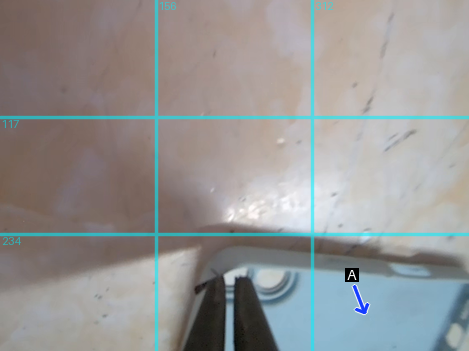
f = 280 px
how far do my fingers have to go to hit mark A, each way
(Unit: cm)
6.7 right, 4.7 down and 2.5 forward

